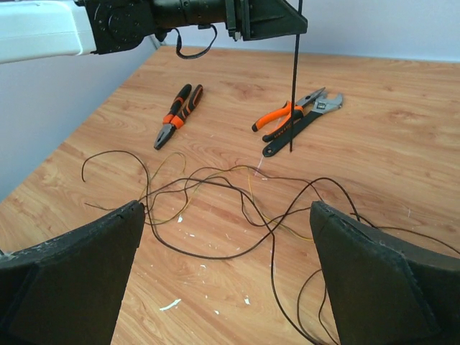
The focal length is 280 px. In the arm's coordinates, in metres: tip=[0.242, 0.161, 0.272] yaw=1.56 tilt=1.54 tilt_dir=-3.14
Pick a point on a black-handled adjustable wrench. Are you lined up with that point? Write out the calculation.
Black-handled adjustable wrench: pixel (309, 118)
Going straight down, the gripper lands at: (285, 312)
Offset right in the picture ≈ 0.085 m
Offset up in the picture ≈ 0.320 m
Picture right, in the arm's axes = (cos(yaw), sin(yaw)) = (cos(1.56), sin(1.56)) = (0.011, 1.000)
Picture up, in the arm's axes = (-sin(yaw), cos(yaw)) = (-1.000, 0.011)
Move = offset right × picture right + offset up × picture up = 0.085 × (0.011, 1.000) + 0.320 × (-1.000, 0.011) = (-0.319, 0.089) m
Target = tip + move = (0.242, 0.161) + (-0.319, 0.089) = (-0.077, 0.250) m
Distance to move = √((-0.319)² + 0.089²) = 0.331 m
Lined up (within 0.02 m)? 0.331 ≥ 0.02, so no
